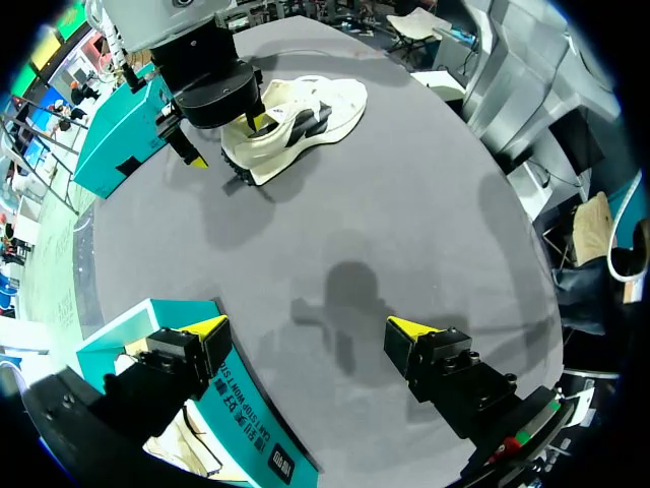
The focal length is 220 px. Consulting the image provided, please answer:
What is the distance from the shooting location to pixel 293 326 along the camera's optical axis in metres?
0.284

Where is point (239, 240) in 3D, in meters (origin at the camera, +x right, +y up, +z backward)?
(-0.122, 0.005, -0.318)

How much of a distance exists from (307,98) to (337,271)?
25.9 cm

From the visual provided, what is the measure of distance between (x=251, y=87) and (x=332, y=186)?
0.206 m

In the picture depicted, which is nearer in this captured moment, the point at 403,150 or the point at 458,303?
the point at 458,303

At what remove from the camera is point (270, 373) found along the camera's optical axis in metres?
0.268

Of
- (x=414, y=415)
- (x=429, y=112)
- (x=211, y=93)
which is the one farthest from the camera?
(x=429, y=112)

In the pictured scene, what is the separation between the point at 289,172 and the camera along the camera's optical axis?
34.1 centimetres

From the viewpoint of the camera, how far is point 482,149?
1.106ft

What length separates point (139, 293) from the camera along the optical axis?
305 millimetres

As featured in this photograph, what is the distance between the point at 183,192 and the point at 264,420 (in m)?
0.411

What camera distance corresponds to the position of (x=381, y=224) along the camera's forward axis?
312mm

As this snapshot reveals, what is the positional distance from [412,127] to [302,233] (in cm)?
30.5

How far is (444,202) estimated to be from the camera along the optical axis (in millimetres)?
314

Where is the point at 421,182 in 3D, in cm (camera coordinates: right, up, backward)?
(17.6, 10.3, -32.5)

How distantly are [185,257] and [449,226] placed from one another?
1.456ft

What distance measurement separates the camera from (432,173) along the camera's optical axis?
328 mm

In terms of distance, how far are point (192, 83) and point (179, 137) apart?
7.6 centimetres

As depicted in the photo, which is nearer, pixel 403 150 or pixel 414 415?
pixel 414 415

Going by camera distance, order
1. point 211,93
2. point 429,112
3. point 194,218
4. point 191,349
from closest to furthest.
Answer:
point 191,349 < point 211,93 < point 194,218 < point 429,112

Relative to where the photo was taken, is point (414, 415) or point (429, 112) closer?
point (414, 415)

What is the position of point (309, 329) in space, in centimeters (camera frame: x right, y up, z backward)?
(-1.2, -12.0, -28.2)

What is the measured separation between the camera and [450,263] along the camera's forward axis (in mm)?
291
